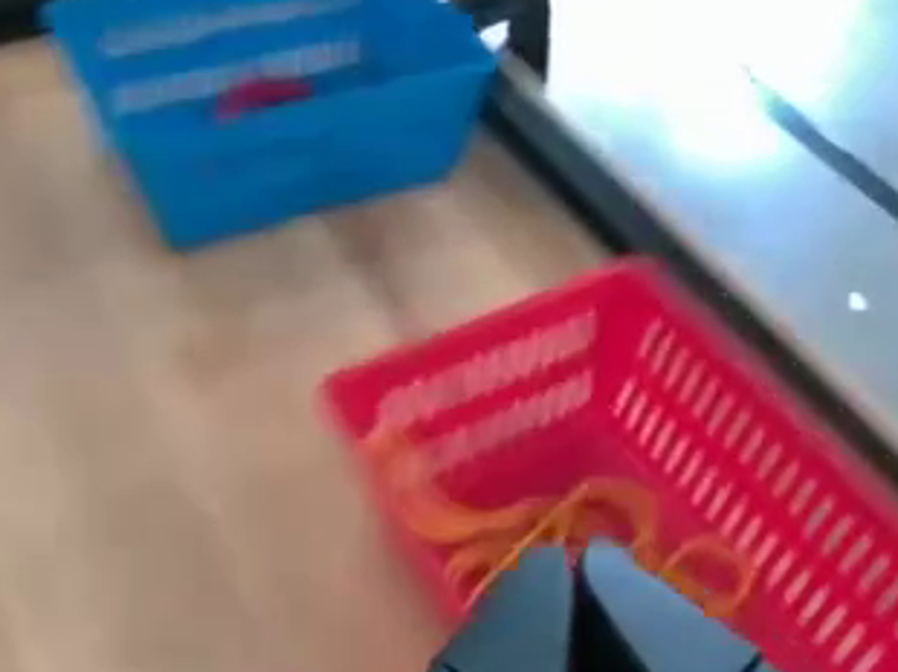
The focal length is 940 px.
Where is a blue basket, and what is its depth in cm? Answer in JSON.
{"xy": [320, 15], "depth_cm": 42.9}
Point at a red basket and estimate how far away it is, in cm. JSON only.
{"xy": [592, 386], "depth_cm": 31.7}
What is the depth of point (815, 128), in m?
2.060
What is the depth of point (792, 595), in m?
0.278
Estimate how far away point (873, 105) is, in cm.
213.6
